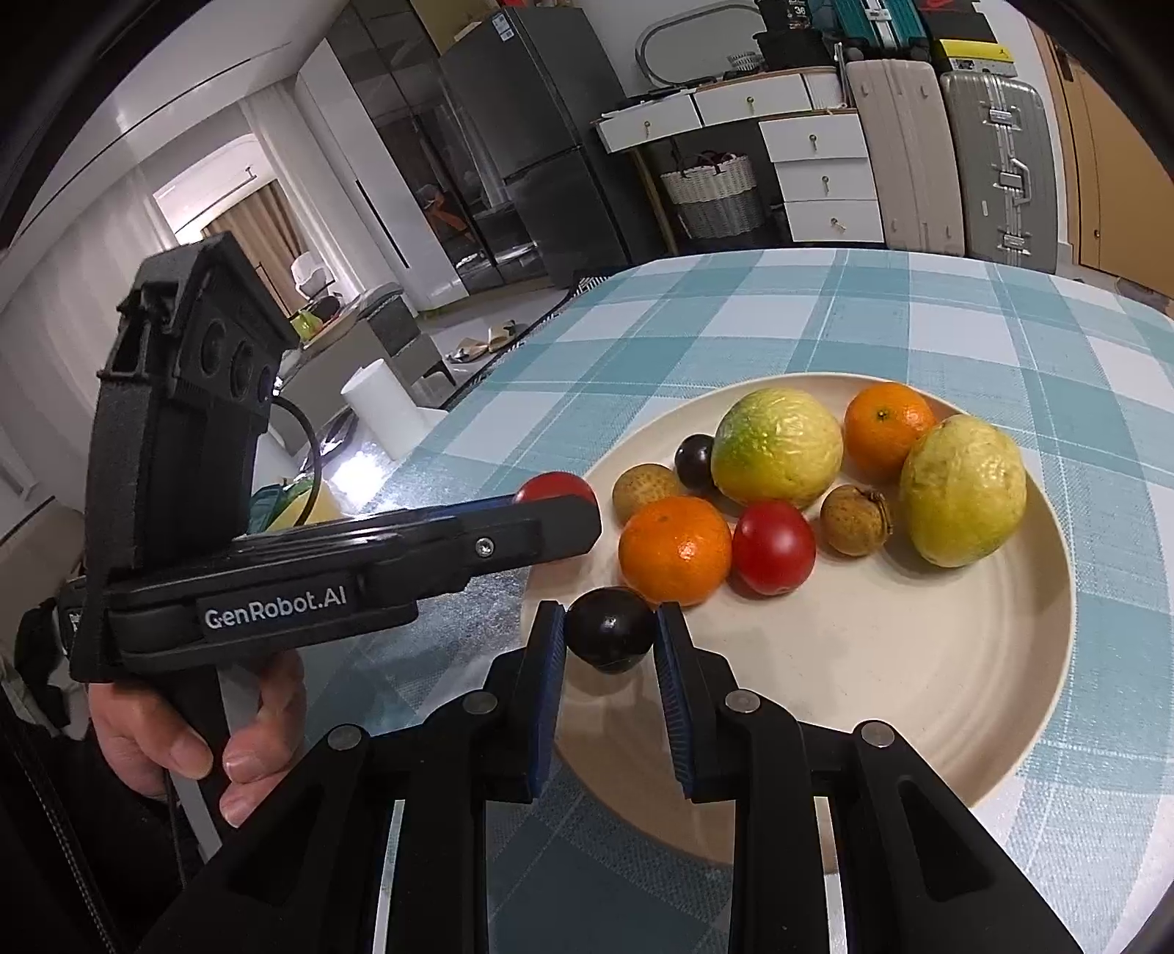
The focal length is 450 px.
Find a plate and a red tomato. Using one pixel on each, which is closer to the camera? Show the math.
Plate: pixel (960, 657), depth ≈ 10.5 cm
Red tomato: pixel (772, 538), depth ≈ 13.8 cm
Comparison: 10.5 < 13.8
Closer to the camera: plate
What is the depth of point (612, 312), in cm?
39.3
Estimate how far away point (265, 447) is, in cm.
64.3
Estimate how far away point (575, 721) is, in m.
0.132
